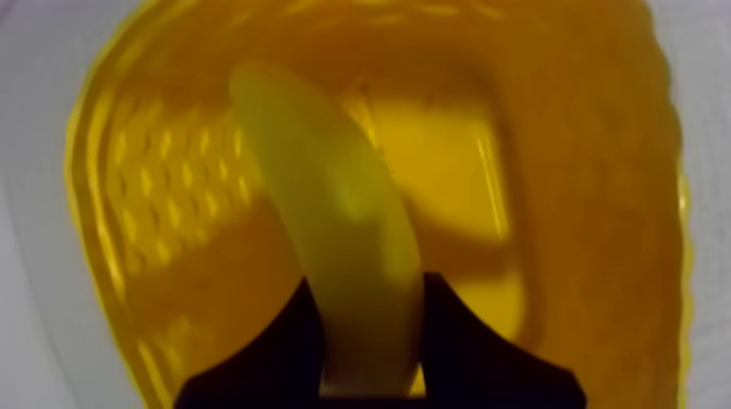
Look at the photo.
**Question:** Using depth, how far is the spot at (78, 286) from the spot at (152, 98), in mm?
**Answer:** Around 221 millimetres, point to point.

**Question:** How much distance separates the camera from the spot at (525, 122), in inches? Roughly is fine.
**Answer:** The camera is 8 inches from the spot at (525, 122).

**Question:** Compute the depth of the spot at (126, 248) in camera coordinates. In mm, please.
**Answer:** About 152 millimetres.

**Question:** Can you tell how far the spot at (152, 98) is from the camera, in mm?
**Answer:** It's roughly 142 millimetres from the lens.

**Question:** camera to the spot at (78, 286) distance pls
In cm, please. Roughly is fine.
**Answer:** The camera is 27 centimetres from the spot at (78, 286).

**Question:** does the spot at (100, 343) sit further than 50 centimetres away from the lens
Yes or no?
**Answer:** no

